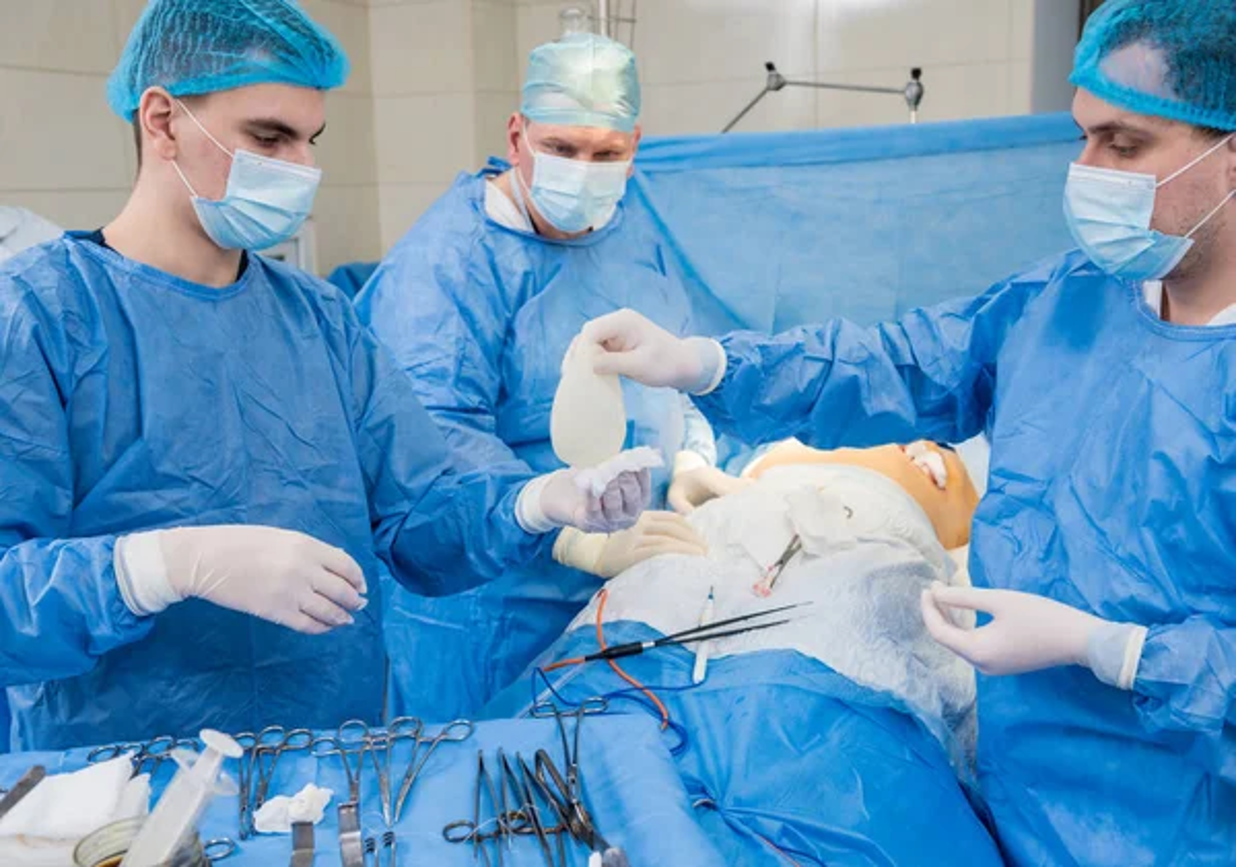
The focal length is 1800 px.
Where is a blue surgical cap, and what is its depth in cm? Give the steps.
Location: (581, 83)
Edge pixels: (528, 79), (637, 89)
Span in the image = √((637 − 528)² + (89 − 79)²) = 109 px
Physical span ≈ 16.5 cm
Distance = focal length × physical span ÷ span in the image = 1800 × 16.5 ÷ 109 = 272.5 cm
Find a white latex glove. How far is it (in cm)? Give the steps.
Location: (242, 575)
Edge pixels: (116, 559), (365, 587)
Span in the image = √((365 − 116)² + (587 − 559)²) = 251 px
Physical span ≈ 26.6 cm
Distance = focal length × physical span ÷ span in the image = 1800 × 26.6 ÷ 251 = 190.8 cm
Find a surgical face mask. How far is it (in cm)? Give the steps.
Location: (256, 198)
Edge pixels: (190, 192), (312, 204)
Span in the image = √((312 − 190)² + (204 − 192)²) = 123 px
Physical span ≈ 14.2 cm
Distance = focal length × physical span ÷ span in the image = 1800 × 14.2 ÷ 123 = 207.8 cm
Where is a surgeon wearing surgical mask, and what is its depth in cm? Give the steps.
Location: (518, 342)
Edge pixels: (481, 707), (579, 33)
Span in the image = √((579 − 481)² + (707 − 33)²) = 681 px
Physical span ≈ 102.4 cm
Distance = focal length × physical span ÷ span in the image = 1800 × 102.4 ÷ 681 = 270.7 cm
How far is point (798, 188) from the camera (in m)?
3.225
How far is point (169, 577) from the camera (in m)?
1.876
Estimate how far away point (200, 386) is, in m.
2.080
